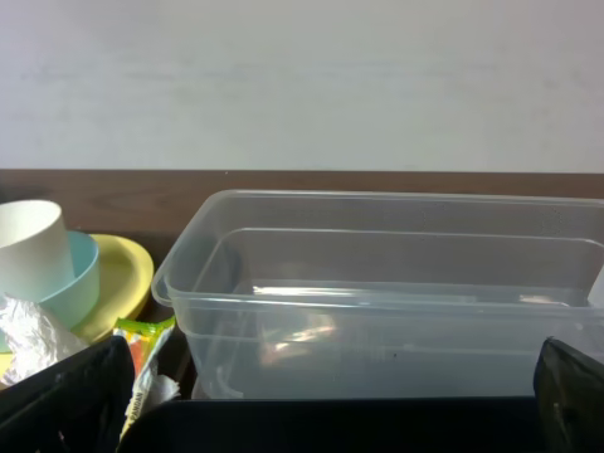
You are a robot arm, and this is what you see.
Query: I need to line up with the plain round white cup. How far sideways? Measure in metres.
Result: 0.221 m left, approximately.
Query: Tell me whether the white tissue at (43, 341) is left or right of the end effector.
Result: Left, as far as I can tell.
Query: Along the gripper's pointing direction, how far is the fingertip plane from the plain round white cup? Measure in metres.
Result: About 0.174 m along the axis.
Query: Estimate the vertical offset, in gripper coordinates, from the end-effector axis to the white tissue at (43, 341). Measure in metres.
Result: It's 0.097 m down in the gripper's frame.
